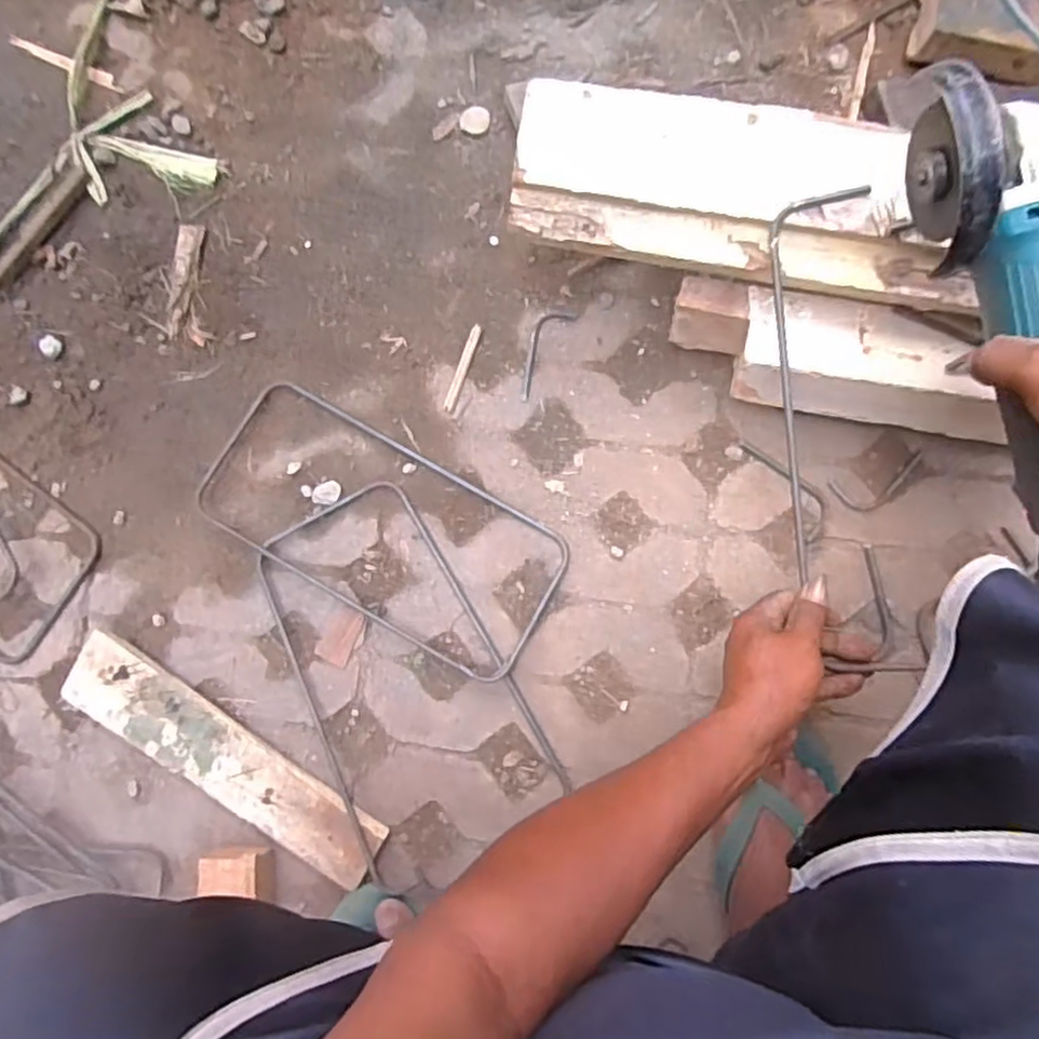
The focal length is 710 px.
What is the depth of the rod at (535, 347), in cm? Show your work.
Opposite edges: (572, 312), (521, 399)
Actual size: about 9.8 cm
Size in the image = sqrt((572 - 521)^2 + (399 - 312)^2) = 101 px
Depth = focal length * actual size / size in the image = 710 * 9.8 / 101 = 68.9 cm
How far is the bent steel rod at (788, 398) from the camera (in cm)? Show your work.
Opposite edges: (816, 196), (861, 672)
Actual size: about 36.0 cm
Size in the image = sqrt((861 - 816)^2 + (672 - 196)^2) = 478 px
Depth = focal length * actual size / size in the image = 710 * 36.0 / 478 = 53.5 cm
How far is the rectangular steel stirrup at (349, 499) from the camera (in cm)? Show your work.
Opposite edges: (227, 440), (541, 621)
Actual size: about 34.9 cm
Size in the image = sqrt((541 - 227)^2 + (621 - 440)^2) = 362 px
Depth = focal length * actual size / size in the image = 710 * 34.9 / 362 = 68.5 cm
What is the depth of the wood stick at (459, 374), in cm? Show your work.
Opposite edges: (478, 324), (446, 413)
Actual size: about 9.3 cm
Size in the image = sqrt((478 - 446)^2 + (413 - 324)^2) = 95 px
Depth = focal length * actual size / size in the image = 710 * 9.3 / 95 = 69.5 cm
